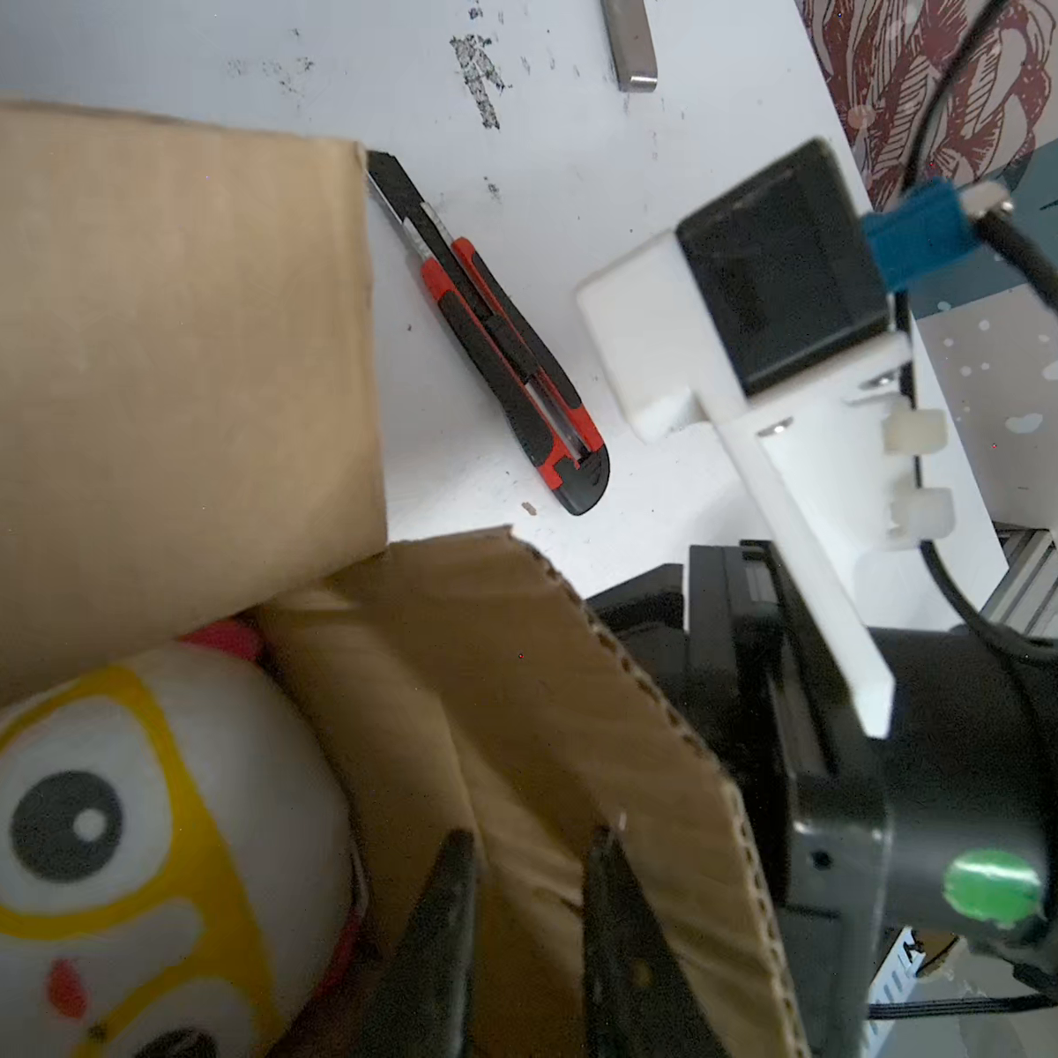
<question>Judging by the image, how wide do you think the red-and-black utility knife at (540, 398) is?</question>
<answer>0.03 m, roughly.</answer>
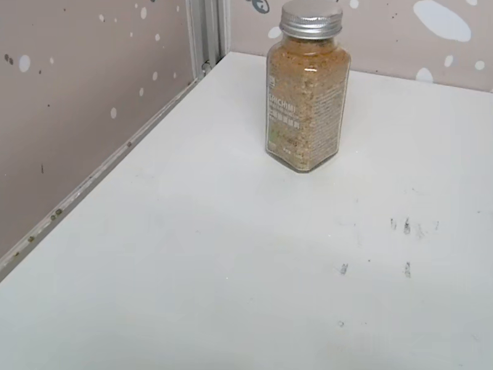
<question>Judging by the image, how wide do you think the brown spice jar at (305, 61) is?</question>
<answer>0.06 m, roughly.</answer>
